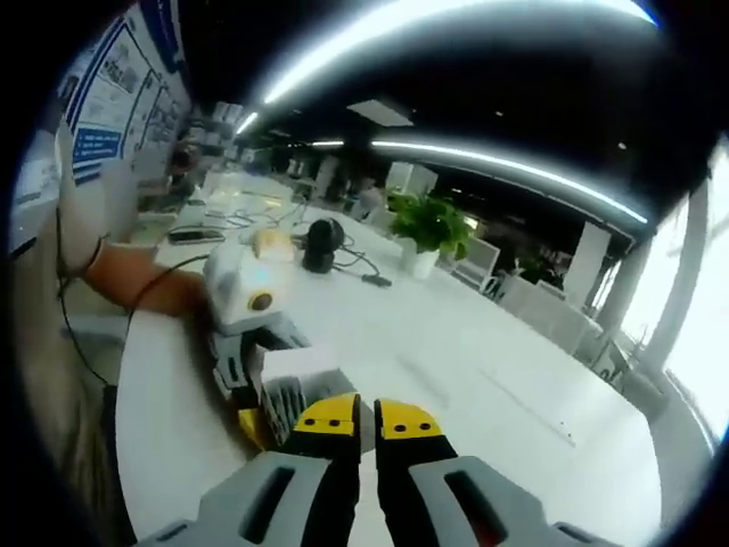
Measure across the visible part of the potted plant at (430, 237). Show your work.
True size: about 23.9 cm
Opposite edges: (402, 237), (467, 237)
Size in the image = 467 - 402 = 65 px
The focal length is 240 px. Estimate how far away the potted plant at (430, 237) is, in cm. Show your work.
Distance from the camera = focal length * true size / size in the image = 240 * 23.9 / 65 = 88.2 cm
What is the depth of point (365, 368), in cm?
23.2
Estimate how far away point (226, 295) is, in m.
0.191
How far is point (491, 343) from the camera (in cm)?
58.8
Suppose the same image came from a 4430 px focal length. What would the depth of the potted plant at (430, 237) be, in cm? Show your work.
Distance from the camera = focal length * true size / size in the image = 4430 * 23.9 / 65 = 1628.9 cm
